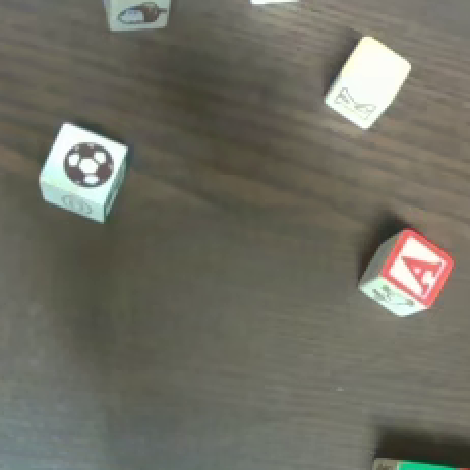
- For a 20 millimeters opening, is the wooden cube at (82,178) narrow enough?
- No.
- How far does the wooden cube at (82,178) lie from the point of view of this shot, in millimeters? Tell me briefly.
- Somewhere near 289 millimeters.
